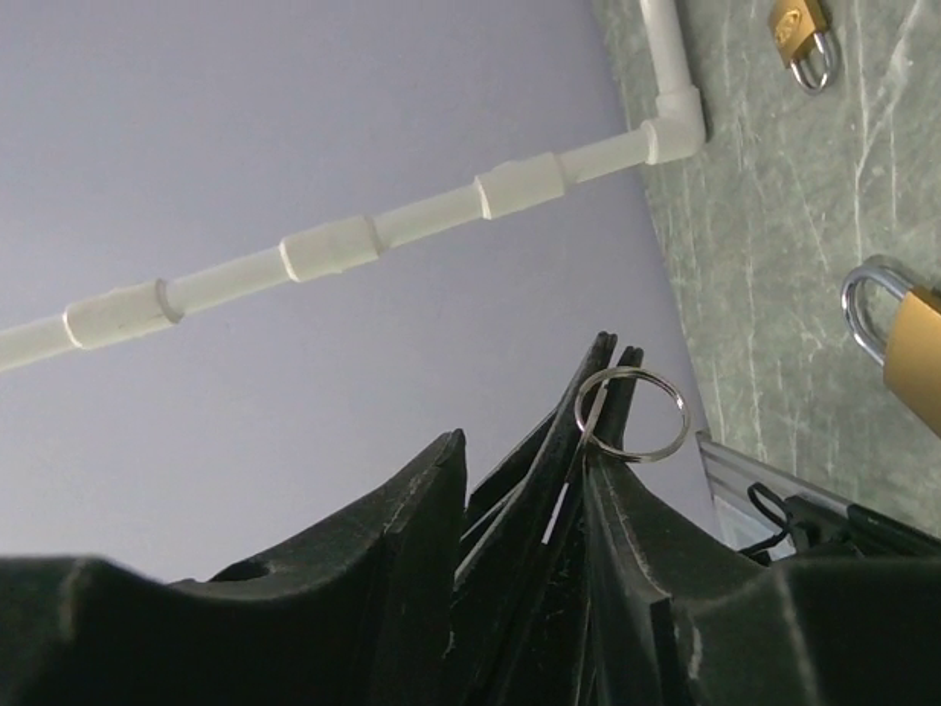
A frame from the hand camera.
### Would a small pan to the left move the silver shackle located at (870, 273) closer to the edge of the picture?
Yes

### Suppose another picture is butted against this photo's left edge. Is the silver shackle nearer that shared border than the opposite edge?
No

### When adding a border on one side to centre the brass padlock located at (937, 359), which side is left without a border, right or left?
Left

